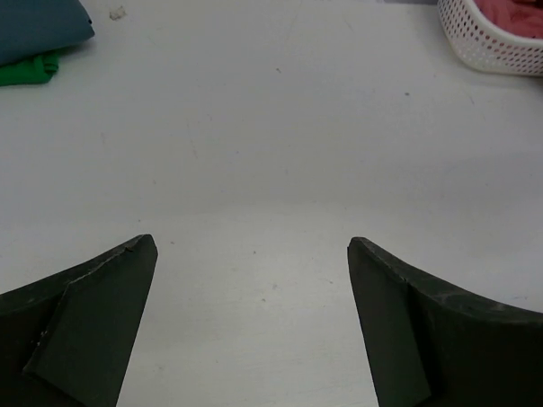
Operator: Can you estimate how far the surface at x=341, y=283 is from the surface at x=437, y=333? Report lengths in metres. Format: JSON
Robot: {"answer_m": 0.346}
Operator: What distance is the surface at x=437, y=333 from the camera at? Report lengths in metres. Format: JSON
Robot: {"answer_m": 0.074}
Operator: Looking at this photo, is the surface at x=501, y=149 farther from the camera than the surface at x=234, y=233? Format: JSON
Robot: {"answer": true}
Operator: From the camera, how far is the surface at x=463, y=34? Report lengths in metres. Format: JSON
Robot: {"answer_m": 0.572}
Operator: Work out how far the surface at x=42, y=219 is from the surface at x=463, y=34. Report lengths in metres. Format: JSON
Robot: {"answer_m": 0.664}
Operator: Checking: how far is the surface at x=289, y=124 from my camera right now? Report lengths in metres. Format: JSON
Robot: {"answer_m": 0.498}
